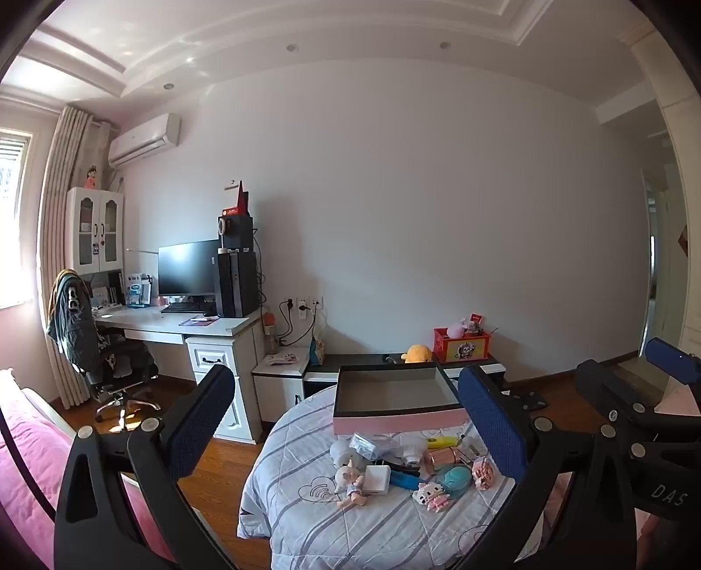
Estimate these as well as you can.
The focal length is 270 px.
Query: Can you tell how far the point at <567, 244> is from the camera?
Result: 1537 millimeters
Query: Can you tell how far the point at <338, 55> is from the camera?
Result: 1460 millimeters
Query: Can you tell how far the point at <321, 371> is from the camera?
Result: 1477 millimeters
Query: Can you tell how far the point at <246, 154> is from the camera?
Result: 1618 millimeters
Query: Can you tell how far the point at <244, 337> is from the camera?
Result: 1339 millimeters
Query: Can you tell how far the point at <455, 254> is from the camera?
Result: 1617 millimeters
